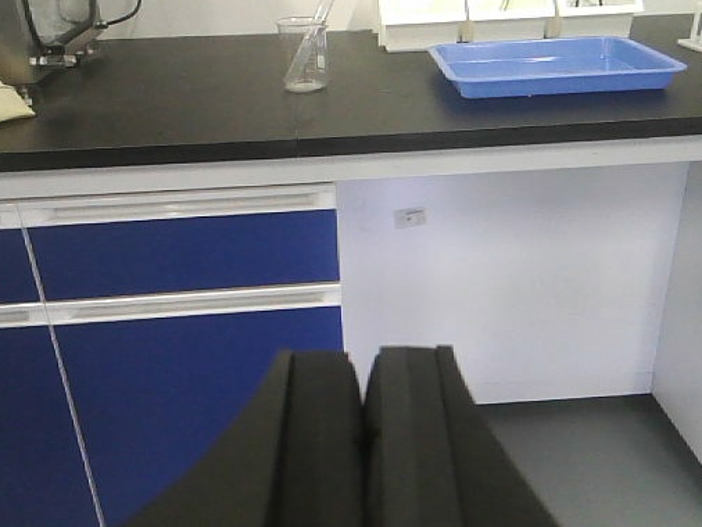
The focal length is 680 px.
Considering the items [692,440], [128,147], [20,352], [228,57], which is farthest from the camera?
[692,440]

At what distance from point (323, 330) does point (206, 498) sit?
0.89 meters

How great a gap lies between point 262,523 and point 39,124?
3.084 ft

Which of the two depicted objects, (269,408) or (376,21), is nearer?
(269,408)

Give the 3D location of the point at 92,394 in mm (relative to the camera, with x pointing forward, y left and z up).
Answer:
(974, 357, -181)

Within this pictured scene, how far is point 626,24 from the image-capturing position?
1204 mm

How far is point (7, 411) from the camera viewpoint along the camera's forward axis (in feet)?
3.21

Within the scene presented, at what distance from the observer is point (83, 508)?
1068mm

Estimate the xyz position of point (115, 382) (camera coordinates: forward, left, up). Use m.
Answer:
(0.969, 0.324, -0.163)

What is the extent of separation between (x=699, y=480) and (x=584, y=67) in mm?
800

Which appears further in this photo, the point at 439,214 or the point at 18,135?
the point at 439,214

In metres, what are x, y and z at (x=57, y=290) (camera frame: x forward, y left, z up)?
(0.905, 0.380, -0.034)

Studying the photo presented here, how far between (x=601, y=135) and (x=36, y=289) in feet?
2.43

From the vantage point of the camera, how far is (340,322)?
0.96 m

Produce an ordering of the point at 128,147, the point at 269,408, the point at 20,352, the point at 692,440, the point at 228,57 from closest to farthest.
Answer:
the point at 269,408 → the point at 128,147 → the point at 20,352 → the point at 228,57 → the point at 692,440

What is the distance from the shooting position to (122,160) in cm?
80.9

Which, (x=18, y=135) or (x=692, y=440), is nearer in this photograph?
(x=18, y=135)

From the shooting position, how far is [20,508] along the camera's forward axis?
1.06 meters

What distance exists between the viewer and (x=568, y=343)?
1416 millimetres

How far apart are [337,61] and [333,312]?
46.6cm

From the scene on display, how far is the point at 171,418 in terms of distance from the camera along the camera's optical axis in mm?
1005

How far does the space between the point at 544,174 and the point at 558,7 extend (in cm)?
29.3

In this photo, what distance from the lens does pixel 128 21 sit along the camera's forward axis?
1424mm
